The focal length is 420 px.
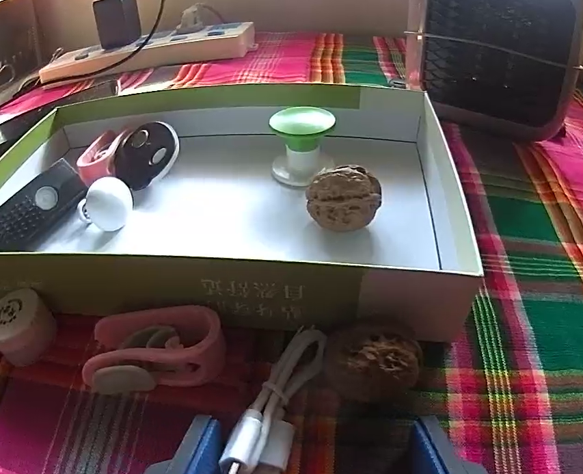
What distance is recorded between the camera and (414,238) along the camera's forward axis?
0.178 m

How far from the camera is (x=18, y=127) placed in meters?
0.306

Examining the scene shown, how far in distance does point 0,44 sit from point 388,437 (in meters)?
0.671

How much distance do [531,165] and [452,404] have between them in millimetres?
183

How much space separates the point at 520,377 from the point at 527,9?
0.215 m

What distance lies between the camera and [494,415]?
0.382ft

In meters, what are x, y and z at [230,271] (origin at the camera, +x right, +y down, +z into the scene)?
(-0.018, 0.010, 0.125)

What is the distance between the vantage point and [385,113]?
23.2 centimetres

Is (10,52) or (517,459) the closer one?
(517,459)

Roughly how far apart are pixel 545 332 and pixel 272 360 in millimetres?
106

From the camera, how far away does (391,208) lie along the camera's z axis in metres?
0.194

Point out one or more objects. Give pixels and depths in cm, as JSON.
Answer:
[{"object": "round black disc", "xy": [146, 152], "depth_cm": 21.4}, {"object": "white knob", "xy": [107, 204], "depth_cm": 18.2}, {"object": "shallow green box", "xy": [204, 288], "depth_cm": 13.2}, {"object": "walnut", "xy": [343, 198], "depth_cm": 16.8}, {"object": "pink clip", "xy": [156, 353], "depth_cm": 12.0}, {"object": "green-topped knob", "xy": [302, 135], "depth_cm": 19.2}]

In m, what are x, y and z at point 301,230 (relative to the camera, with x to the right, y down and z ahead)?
(0.004, -0.003, 0.186)

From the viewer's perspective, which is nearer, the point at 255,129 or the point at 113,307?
the point at 113,307

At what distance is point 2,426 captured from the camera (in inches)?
4.64

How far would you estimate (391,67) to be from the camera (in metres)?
0.377

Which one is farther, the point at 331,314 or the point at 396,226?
the point at 396,226

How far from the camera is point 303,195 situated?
0.670 feet
